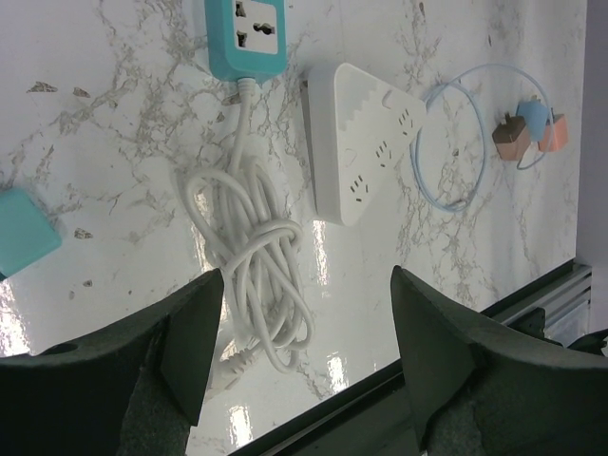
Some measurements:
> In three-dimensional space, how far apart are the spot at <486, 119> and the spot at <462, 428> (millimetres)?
482 millimetres
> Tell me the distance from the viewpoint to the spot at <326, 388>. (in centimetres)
It's roughly 38.1 centimetres from the lens.
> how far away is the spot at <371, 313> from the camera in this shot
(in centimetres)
It's about 40.3 centimetres away.
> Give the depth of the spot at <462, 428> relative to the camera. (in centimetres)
I'd estimate 7.8 centimetres.
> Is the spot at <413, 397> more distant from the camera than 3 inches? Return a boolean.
True
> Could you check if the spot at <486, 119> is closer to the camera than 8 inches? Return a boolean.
False
